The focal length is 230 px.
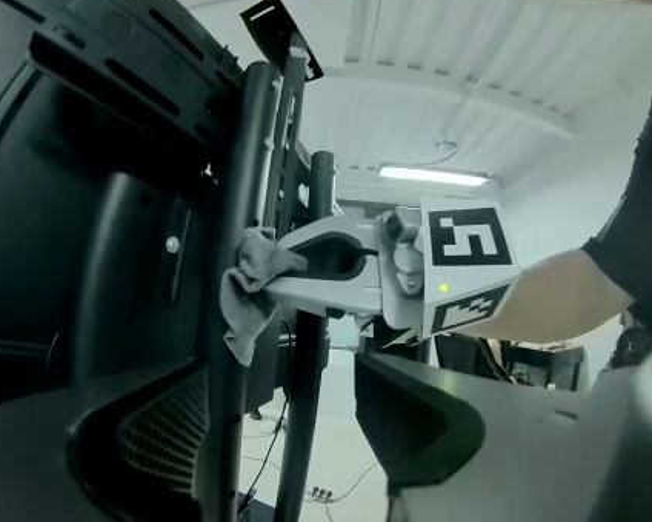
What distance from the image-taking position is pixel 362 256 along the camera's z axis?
7.84 inches

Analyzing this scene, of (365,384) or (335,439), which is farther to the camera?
(335,439)

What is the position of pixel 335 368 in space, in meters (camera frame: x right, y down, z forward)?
(0.124, 1.104, 2.307)

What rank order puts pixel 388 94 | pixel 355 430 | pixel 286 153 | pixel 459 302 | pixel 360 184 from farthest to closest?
pixel 360 184 → pixel 355 430 → pixel 388 94 → pixel 286 153 → pixel 459 302

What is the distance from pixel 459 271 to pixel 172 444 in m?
0.170

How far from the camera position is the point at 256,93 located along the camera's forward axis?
21.9 centimetres

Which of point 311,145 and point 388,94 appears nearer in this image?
point 388,94

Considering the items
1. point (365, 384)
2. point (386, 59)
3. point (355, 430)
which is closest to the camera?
point (365, 384)

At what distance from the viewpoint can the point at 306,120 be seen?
7.087ft

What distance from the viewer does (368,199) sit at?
345.8 cm

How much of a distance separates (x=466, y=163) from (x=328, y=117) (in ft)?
6.147

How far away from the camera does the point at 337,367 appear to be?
7.566 feet

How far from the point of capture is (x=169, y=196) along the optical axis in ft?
0.704

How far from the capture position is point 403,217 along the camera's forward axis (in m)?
0.181

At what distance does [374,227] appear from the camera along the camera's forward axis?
214 mm

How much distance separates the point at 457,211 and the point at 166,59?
295 millimetres

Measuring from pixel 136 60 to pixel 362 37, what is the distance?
1.831 meters

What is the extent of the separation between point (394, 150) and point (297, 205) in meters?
2.648

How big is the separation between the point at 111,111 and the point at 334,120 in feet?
7.946

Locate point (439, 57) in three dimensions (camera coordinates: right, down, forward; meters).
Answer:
(0.908, -1.469, 1.332)

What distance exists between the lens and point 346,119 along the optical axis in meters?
2.116

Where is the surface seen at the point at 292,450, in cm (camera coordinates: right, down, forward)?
(-4.4, 32.4, 33.7)

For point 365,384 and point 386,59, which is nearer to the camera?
point 365,384
